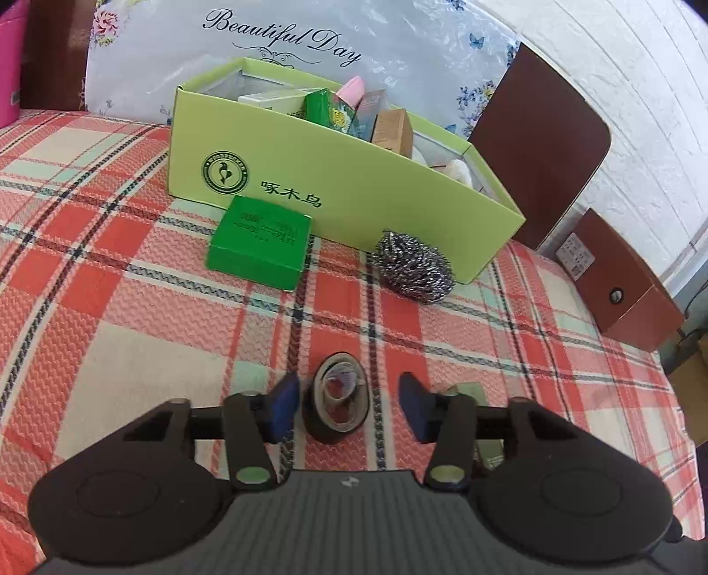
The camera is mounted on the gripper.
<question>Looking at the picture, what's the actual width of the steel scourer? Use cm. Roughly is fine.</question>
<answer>The steel scourer has a width of 4 cm.</answer>
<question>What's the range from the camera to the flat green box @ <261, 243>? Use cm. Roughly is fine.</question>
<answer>Relative to the camera, the flat green box @ <261, 243> sits at a depth of 20 cm.</answer>
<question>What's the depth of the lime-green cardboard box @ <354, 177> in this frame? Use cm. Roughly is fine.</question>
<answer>From the viewpoint of this photo, the lime-green cardboard box @ <354, 177> is 21 cm away.</answer>
